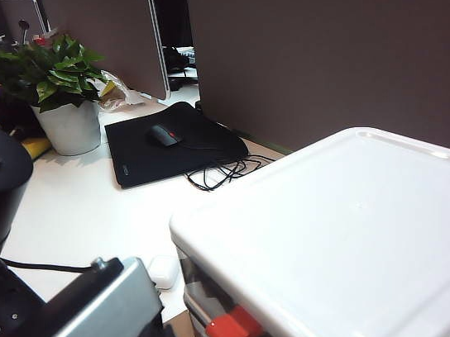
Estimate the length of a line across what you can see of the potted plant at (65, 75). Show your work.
Real size ≈ 19.2 cm
Edge pixels: (34, 110), (89, 49)
Size in the image = sqrt((89 - 34)^2 + (110 - 49)^2) = 82 px
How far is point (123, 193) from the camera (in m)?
0.75
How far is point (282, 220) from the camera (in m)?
0.19
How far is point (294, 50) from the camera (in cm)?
65.7
